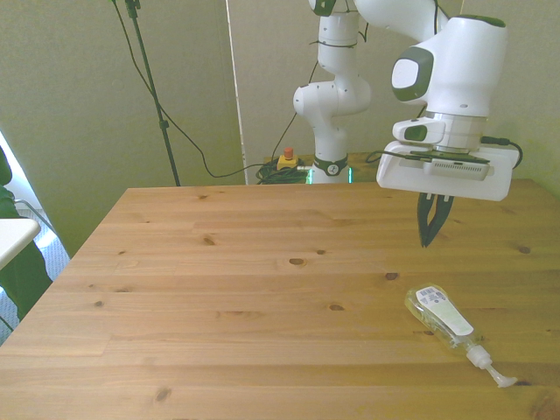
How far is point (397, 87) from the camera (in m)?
0.566
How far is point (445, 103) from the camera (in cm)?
49.0
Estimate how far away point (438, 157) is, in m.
0.528
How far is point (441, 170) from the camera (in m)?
0.534
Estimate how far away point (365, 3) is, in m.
0.662
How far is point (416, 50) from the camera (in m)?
0.533
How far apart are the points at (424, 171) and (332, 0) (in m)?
0.482
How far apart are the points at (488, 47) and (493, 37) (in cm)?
1.4
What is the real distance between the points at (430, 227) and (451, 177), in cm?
9.3
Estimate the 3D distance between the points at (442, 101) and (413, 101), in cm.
7.2
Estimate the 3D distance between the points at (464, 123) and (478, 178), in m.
0.095
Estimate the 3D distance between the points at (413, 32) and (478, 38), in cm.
25.7
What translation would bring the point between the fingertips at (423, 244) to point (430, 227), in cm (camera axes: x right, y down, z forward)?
0.4, -3.1, -1.5
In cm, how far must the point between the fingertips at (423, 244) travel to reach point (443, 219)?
5.8
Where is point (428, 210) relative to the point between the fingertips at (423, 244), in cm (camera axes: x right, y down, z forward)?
-0.6, -5.9, -3.2
